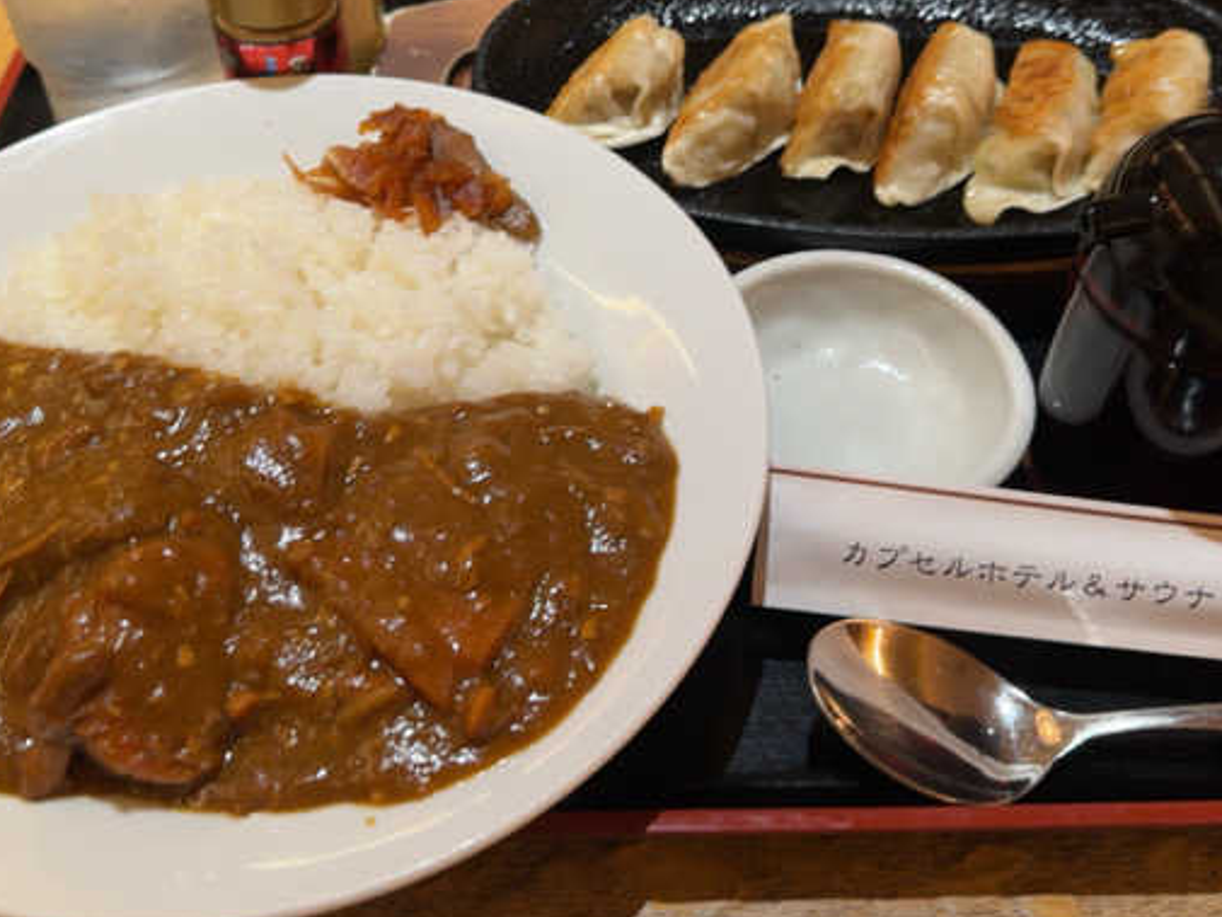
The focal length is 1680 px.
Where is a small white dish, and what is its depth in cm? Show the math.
Location: (886, 371)
Opposite edges: (736, 284), (1024, 446)
Apparent size = sqrt((1024 - 736)^2 + (446 - 284)^2) = 330 px
True size ≈ 9.0 cm
Depth = focal length * true size / apparent size = 1680 * 9.0 / 330 = 45.8 cm
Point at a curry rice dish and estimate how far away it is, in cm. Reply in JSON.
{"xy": [214, 574], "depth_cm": 36.5}
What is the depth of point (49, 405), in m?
0.409
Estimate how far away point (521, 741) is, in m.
0.348
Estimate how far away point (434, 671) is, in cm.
35.5
